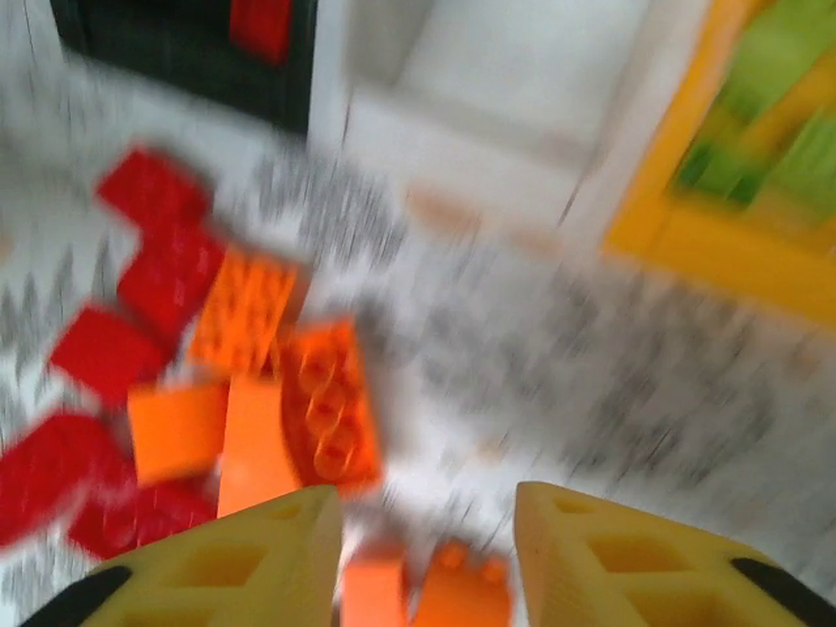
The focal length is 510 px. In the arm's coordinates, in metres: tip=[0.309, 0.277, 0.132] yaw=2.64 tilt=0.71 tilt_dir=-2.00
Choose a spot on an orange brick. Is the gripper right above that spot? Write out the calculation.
Orange brick: at (463, 594)
Going straight down, the gripper lands at: (443, 477)
Offset right in the image ≈ 0.006 m
Offset up in the image ≈ -0.036 m
Image right, in the arm's axes = (cos(yaw), sin(yaw)) = (cos(2.64), sin(2.64)) = (-0.877, 0.481)
Image up, in the arm's axes = (-sin(yaw), cos(yaw)) = (-0.481, -0.877)
Move = offset right · image right + offset up · image up = 0.006 · (-0.877, 0.481) + (-0.036) · (-0.481, -0.877) = (0.012, 0.034) m
Goal = tip + move = (0.309, 0.277) + (0.012, 0.034) = (0.321, 0.311) m
Distance to move = √(0.012² + 0.034²) = 0.036 m
Lined up (within 0.02 m)? 0.036 ≥ 0.02, so no
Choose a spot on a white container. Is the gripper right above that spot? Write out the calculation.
White container: at (517, 110)
Going straight down, the gripper lands at: (443, 477)
Offset right in the image ≈ 0.038 m
Offset up in the image ≈ 0.161 m
Image right, in the arm's axes = (cos(yaw), sin(yaw)) = (cos(2.64), sin(2.64)) = (-0.877, 0.481)
Image up, in the arm's axes = (-sin(yaw), cos(yaw)) = (-0.481, -0.877)
Move = offset right · image right + offset up · image up = 0.038 · (-0.877, 0.481) + 0.161 · (-0.481, -0.877) = (-0.111, -0.123) m
Goal = tip + move = (0.309, 0.277) + (-0.111, -0.123) = (0.198, 0.154) m
Distance to move = √((-0.111)² + (-0.123)²) = 0.166 m
Lined up (within 0.02 m)? 0.166 ≥ 0.02, so no
